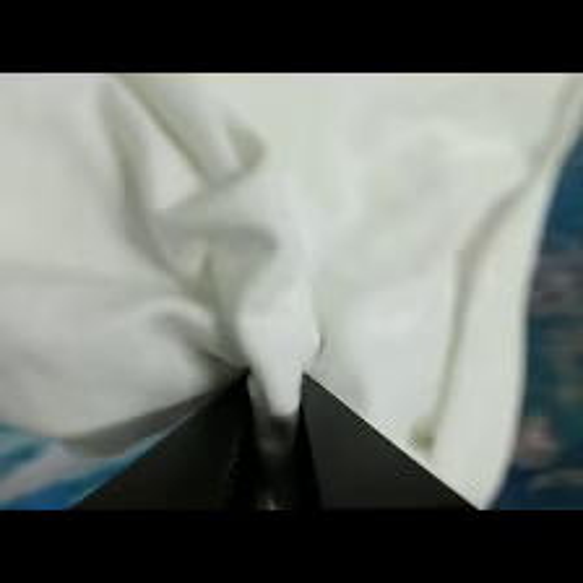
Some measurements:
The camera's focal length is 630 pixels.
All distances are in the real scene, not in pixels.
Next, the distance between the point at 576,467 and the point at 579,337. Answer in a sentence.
The 3D distance between the point at 576,467 and the point at 579,337 comes to 6.2 centimetres.

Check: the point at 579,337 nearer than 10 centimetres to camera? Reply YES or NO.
NO

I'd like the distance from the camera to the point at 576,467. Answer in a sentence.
The point at 576,467 appears at a camera distance of 29.1 centimetres.

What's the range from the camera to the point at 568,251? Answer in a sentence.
Relative to the camera, the point at 568,251 sits at a depth of 27.9 centimetres.

